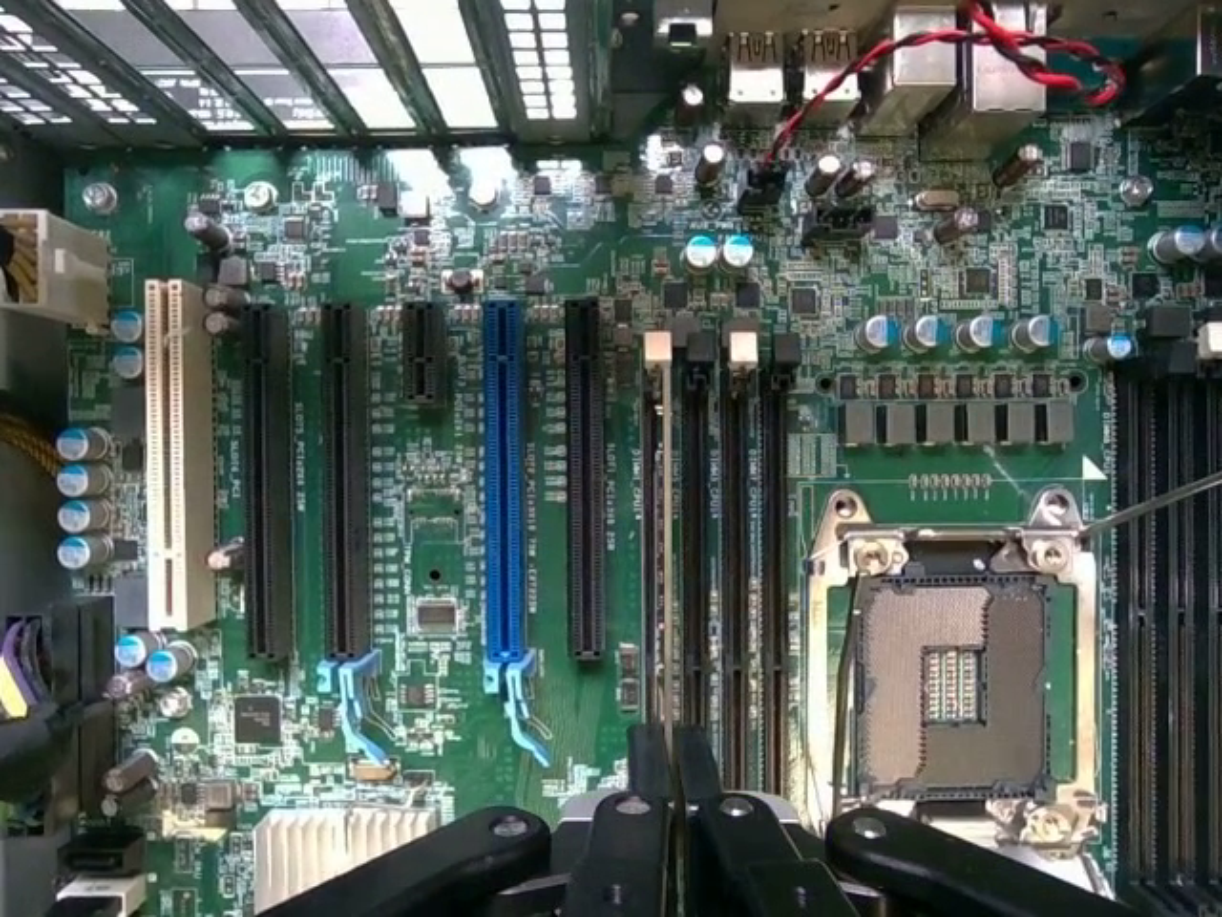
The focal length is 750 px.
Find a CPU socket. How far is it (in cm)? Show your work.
Pixel: (949, 679)
Endpoints: (806, 669), (1096, 669)
Size in pixels = 1096 - 806 = 290 px
True size: about 7.7 cm
Depth = focal length * true size / size in pixels = 750 * 7.7 / 290 = 19.9 cm
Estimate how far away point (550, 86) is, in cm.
16.7
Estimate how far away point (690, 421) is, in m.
0.195
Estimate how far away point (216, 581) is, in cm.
19.5
